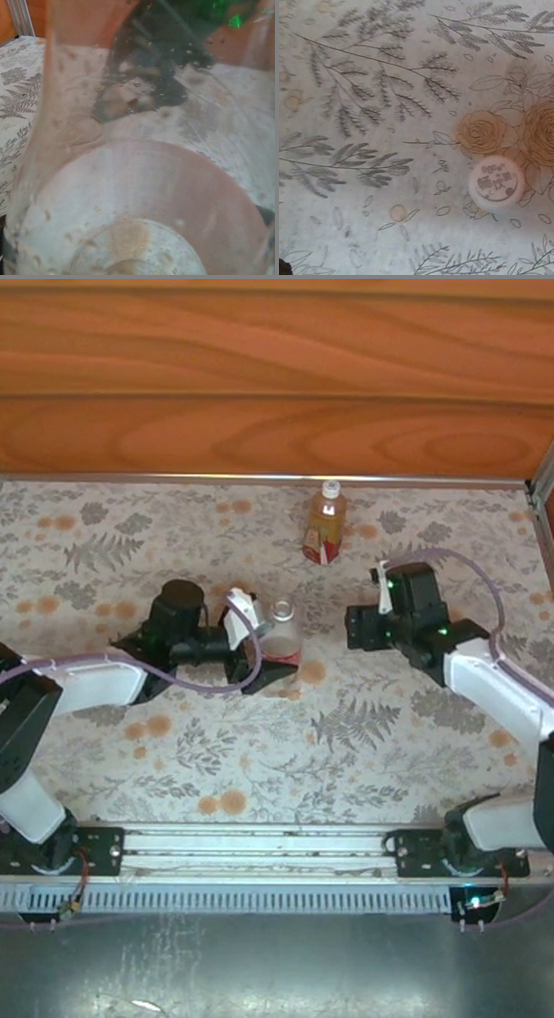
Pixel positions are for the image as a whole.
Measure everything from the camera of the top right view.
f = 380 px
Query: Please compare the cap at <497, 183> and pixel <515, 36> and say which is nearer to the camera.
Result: cap at <497, 183>
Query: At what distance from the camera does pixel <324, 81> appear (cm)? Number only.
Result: 24.3
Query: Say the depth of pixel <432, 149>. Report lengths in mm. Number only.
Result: 217
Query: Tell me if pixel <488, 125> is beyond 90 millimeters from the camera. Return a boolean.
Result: true
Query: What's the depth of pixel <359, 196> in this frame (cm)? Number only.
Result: 21.7
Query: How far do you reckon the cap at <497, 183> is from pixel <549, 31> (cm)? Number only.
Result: 10.1
